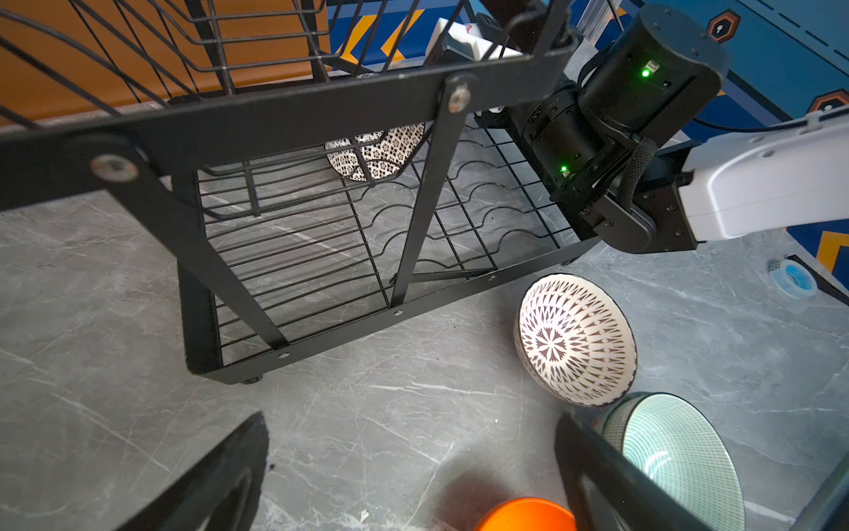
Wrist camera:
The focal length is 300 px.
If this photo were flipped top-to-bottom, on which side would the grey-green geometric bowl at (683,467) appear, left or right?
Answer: right
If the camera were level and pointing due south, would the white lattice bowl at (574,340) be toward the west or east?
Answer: west
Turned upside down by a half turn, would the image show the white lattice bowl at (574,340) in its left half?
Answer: yes
